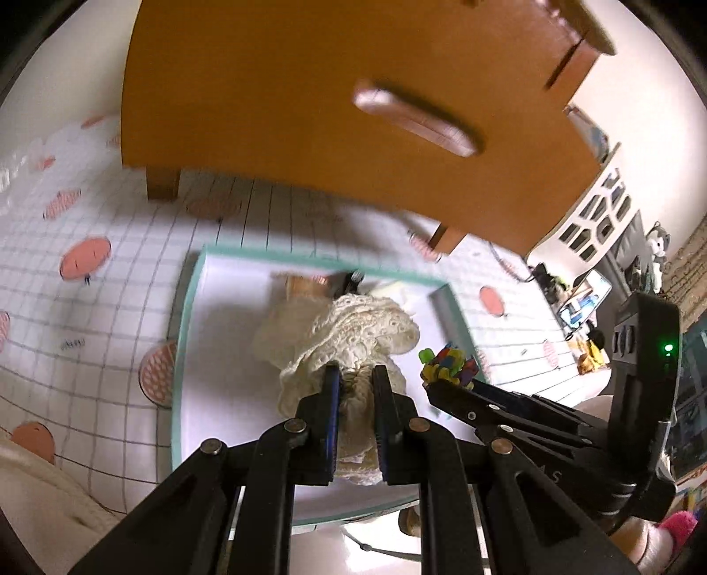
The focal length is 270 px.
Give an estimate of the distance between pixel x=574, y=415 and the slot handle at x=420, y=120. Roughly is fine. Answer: 22 cm
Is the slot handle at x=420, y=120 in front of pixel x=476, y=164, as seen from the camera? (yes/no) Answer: Yes
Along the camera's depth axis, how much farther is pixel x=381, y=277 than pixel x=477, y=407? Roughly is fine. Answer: 16 cm
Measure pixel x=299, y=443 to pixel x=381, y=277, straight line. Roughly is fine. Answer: 25 cm
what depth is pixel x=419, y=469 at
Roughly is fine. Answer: 6 cm
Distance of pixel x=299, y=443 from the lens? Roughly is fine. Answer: 7 cm
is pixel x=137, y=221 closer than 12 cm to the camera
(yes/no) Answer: No
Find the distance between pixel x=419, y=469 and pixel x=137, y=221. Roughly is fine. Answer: 34 cm
